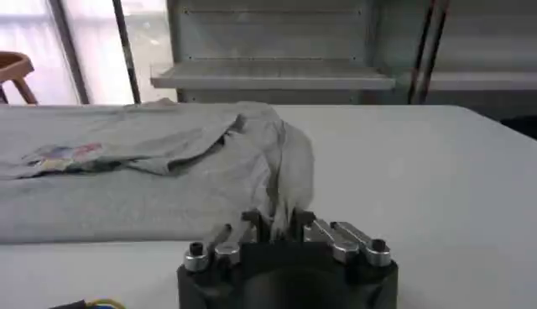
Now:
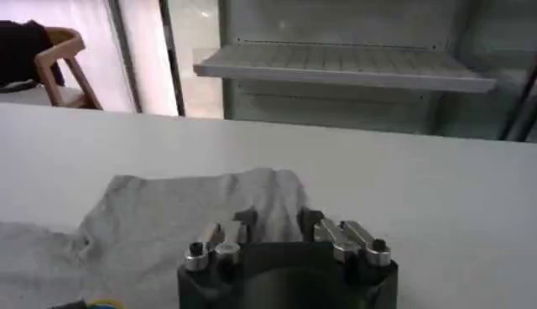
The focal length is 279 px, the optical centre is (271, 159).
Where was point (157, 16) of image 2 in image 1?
[112, 41]
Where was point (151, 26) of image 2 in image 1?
[104, 50]
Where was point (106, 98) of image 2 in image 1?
hidden
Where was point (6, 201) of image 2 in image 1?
[34, 148]
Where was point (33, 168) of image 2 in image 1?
[44, 133]
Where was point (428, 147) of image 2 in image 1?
[323, 107]
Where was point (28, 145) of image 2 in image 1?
[32, 123]
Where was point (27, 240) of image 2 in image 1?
[60, 161]
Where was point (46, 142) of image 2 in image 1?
[47, 120]
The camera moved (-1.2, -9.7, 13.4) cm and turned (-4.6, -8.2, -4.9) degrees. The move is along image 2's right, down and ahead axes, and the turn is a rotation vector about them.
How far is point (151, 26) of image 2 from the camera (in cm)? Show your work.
Same point in image 1: (104, 50)
Lens distortion: small
Corrected for the turn = (104, 50) rotated by (4.6, 8.2, 4.9) degrees = (160, 20)
Disparity in x = 160 - 151 = 9 px, too small to triangulate
Depth: about 149.4 cm
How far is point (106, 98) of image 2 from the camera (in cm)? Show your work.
Same point in image 1: hidden, so can't triangulate
Depth: about 181.8 cm
